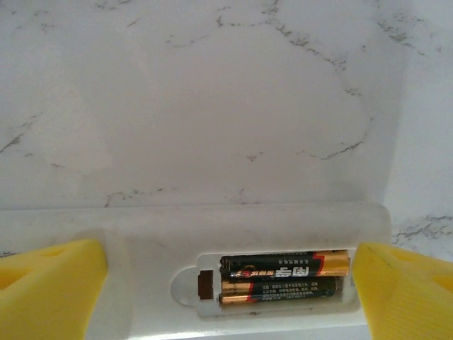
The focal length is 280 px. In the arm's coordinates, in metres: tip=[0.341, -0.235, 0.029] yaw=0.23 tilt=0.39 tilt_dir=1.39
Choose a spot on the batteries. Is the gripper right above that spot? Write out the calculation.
Batteries: at (283, 268)
Spot straight below the gripper: (228, 255)
Offset right in the picture ~ 0.019 m
Offset up in the picture ~ -0.006 m
Picture right, in the arm's axes = (cos(yaw), sin(yaw)) = (cos(0.23), sin(0.23)) = (0.974, 0.228)
Picture up, in the arm's axes = (-sin(yaw), cos(yaw)) = (-0.228, 0.974)
Move = offset right * picture right + offset up * picture up = 0.019 * (0.974, 0.228) + (-0.006) * (-0.228, 0.974) = (0.020, -0.002) m
Goal = tip + move = (0.341, -0.235) + (0.020, -0.002) = (0.361, -0.237) m
Length of the move = sqrt(0.020**2 + (-0.002)**2) = 0.02010 m
Lined up (within 0.02 m)? 0.02010 >= 0.02, so no
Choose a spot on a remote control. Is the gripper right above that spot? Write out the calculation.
Remote control: at (142, 241)
Spot straight below the gripper: (228, 255)
Offset right in the picture ~ -0.028 m
Offset up in the picture ~ 0.008 m
Picture right, in the arm's axes = (cos(yaw), sin(yaw)) = (cos(0.23), sin(0.23)) = (0.974, 0.228)
Picture up, in the arm's axes = (-sin(yaw), cos(yaw)) = (-0.228, 0.974)
Move = offset right * picture right + offset up * picture up = -0.028 * (0.974, 0.228) + 0.008 * (-0.228, 0.974) = (-0.029, 0.001) m
Goal = tip + move = (0.341, -0.235) + (-0.029, 0.001) = (0.312, -0.234) m
Length of the move = sqrt((-0.029)**2 + 0.001**2) = 0.029 m
Lined up (within 0.02 m)? 0.029 >= 0.02, so no
